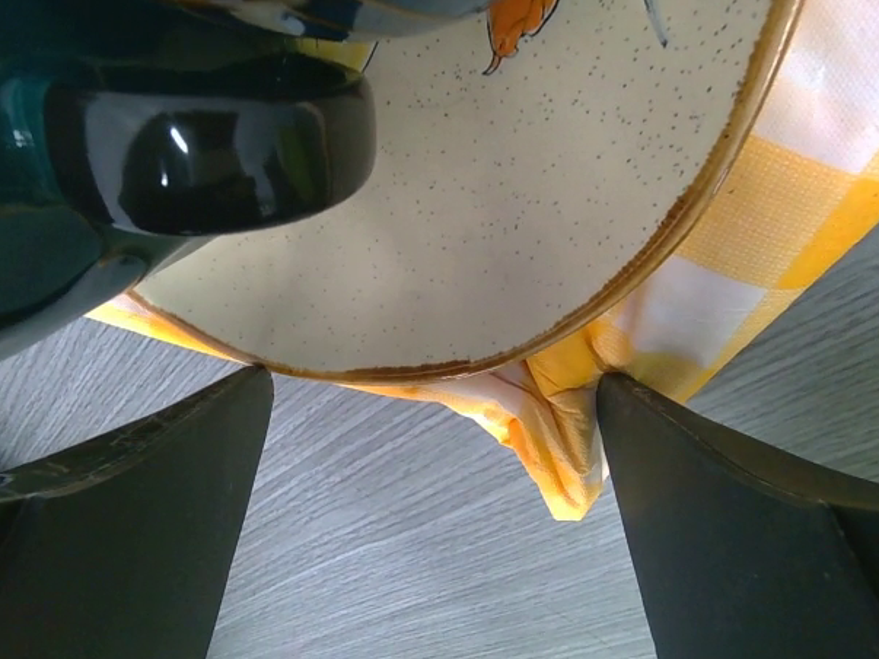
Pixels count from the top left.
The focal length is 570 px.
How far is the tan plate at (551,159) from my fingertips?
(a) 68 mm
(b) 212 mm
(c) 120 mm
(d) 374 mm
a
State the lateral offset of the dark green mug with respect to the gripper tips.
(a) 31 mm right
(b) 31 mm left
b
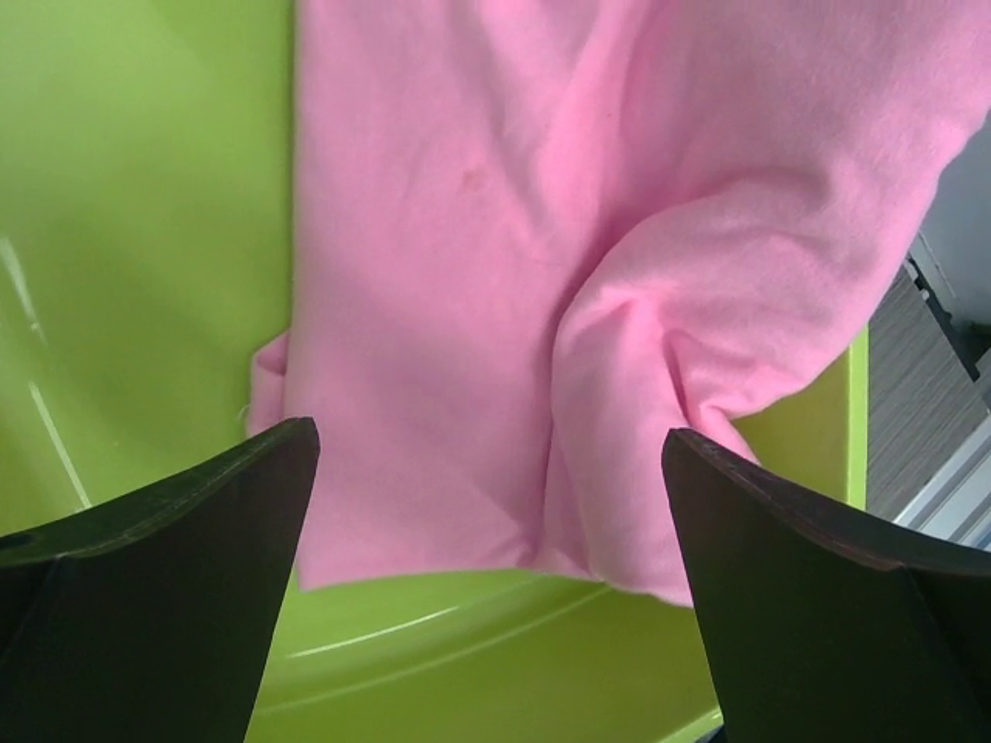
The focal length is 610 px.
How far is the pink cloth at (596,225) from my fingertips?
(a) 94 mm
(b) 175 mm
a
